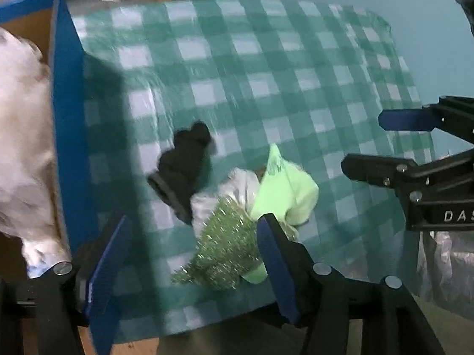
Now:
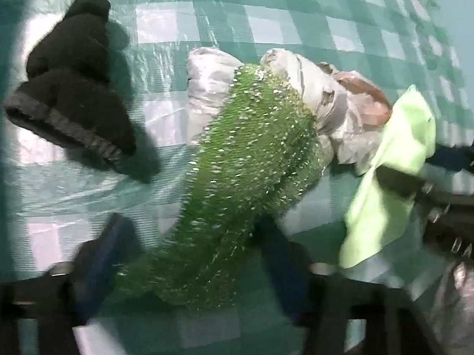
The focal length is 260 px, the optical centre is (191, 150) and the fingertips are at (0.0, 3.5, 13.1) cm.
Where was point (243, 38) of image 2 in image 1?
[248, 96]
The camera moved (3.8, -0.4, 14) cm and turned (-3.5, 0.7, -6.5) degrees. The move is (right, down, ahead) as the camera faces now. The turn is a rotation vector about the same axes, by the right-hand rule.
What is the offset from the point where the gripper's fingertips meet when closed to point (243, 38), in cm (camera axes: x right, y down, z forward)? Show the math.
In image 1: (248, 96)
Lens distortion: too large to triangulate
Depth by eye ≈ 14.4 cm
Right of the camera ≈ 3.1 cm
Down from the camera ≈ -6.7 cm
From the fingertips = (right, down, depth) - fingertips = (3.1, -6.7, 14.4) - (0.0, 3.5, 13.1) = (3.1, -10.2, 1.3) cm
Between the fingers? no
